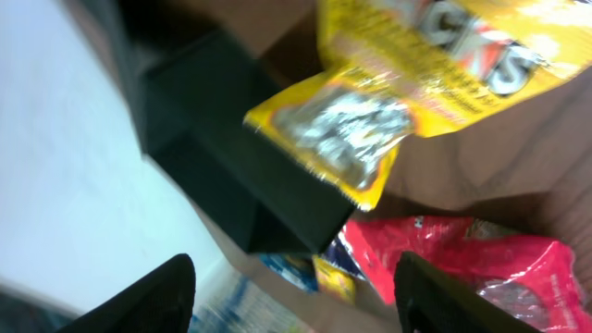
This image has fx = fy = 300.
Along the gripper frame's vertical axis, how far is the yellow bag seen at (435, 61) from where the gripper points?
Up 6 cm.
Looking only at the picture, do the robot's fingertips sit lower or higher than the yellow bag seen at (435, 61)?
Lower.
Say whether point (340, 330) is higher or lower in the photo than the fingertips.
Lower.
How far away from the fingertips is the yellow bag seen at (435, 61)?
Approx. 10 cm.
